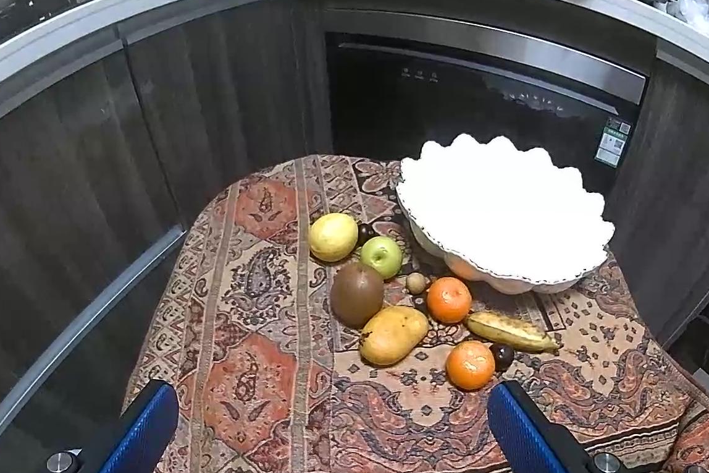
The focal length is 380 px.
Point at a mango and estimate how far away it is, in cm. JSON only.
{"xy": [393, 330], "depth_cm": 34.5}
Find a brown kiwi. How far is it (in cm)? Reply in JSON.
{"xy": [356, 291], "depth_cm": 35.7}
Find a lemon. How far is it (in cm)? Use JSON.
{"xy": [331, 232], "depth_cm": 42.3}
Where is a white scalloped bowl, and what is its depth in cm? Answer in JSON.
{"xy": [548, 235], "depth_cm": 45.2}
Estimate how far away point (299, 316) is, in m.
0.40
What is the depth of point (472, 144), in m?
0.51
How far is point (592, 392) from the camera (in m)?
0.31
